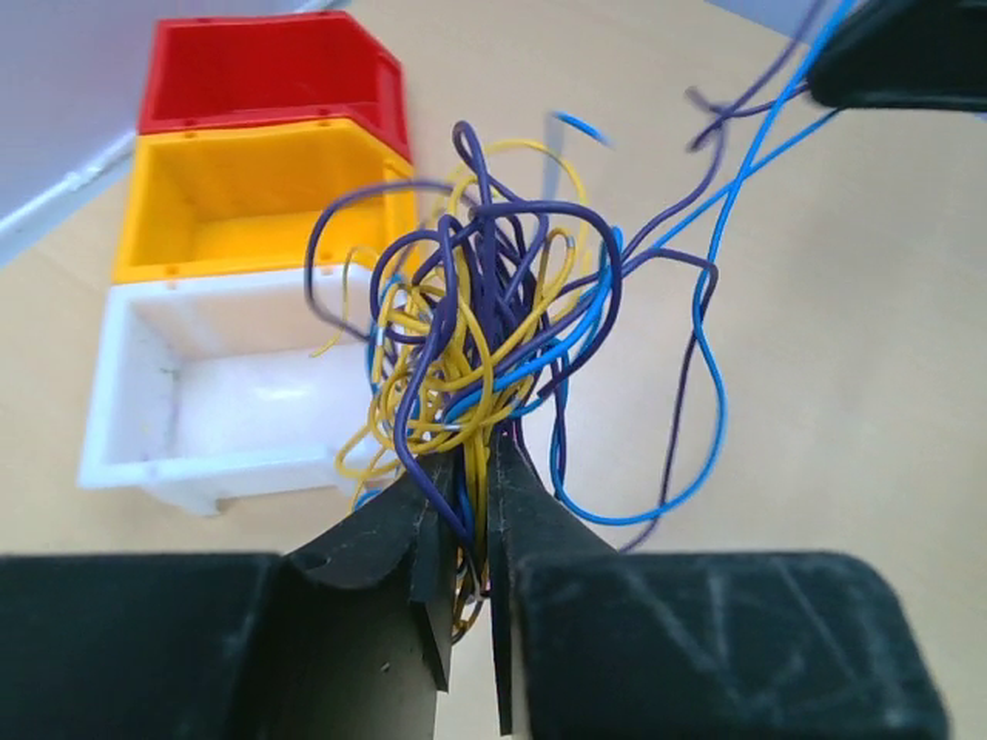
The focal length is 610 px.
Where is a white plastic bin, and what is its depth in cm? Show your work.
Pixel: (213, 407)
Endpoints: (210, 278), (229, 496)
Size in pixels = sqrt((229 - 210)^2 + (496 - 278)^2) = 219 px
True size: about 12.8 cm
Distance = focal length * true size / size in pixels = 610 * 12.8 / 219 = 35.7 cm
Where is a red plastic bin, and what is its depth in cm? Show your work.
Pixel: (224, 73)
Endpoints: (151, 63), (402, 89)
Size in pixels = sqrt((402 - 151)^2 + (89 - 63)^2) = 252 px
True size: about 18.0 cm
Distance = focal length * true size / size in pixels = 610 * 18.0 / 252 = 43.6 cm
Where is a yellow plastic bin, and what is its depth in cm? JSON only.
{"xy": [227, 201], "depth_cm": 43.9}
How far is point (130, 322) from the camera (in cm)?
33.7
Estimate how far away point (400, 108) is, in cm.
47.4
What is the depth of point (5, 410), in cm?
38.8
